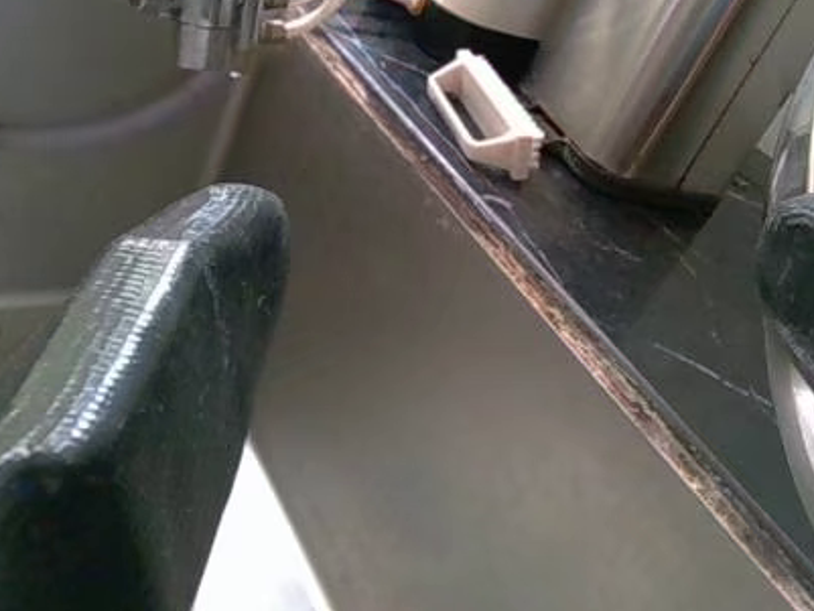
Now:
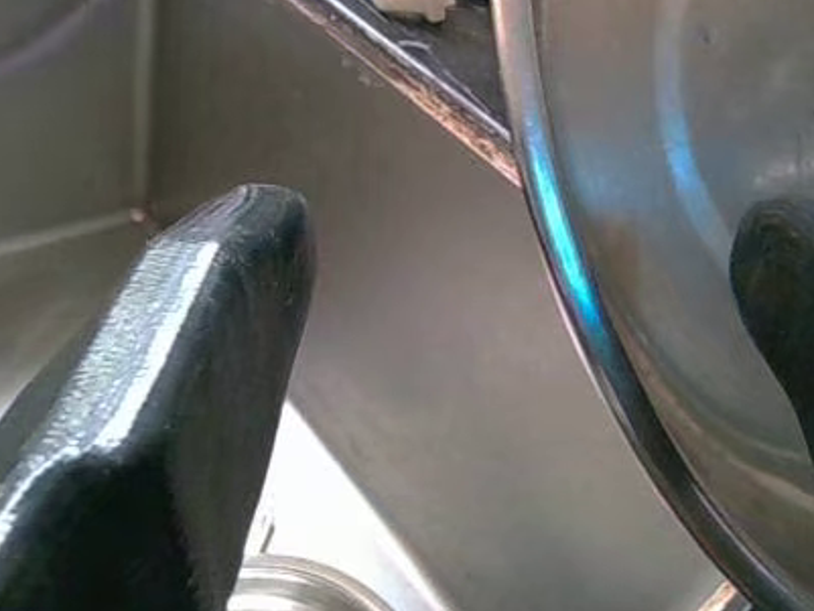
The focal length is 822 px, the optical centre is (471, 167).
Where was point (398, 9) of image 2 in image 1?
[486, 162]
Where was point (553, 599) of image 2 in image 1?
out of view
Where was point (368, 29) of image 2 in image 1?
[456, 176]
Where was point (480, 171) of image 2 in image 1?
[544, 335]
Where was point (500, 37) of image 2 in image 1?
moved
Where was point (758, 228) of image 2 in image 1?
on the gripper
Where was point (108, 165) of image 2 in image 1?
hidden
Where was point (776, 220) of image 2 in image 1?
on the gripper
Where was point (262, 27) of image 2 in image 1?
[350, 149]
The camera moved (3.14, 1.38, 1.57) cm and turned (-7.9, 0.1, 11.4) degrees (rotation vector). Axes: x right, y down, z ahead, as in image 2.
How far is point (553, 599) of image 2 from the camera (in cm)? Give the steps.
Match in image 1: out of view, so can't triangulate
Estimated depth ≈ 35.2 cm
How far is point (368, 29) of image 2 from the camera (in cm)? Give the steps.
Match in image 1: (456, 176)
Lens distortion: small
Corrected for the turn = (456, 176) rotated by (7.9, -0.1, -11.4) degrees = (445, 66)
Parallax in x = 445 - 368 = 77 px
Pixels from centre = 445 - 471 = -26 px
Depth = (focal length · move right - pixels from centre · move ahead) / parallax = (822 · 3.14 - (-26) · 1.57) / 77 = (2581.08 - (-40.82)) / 77 = 2621.9 / 77 = 34.1 cm
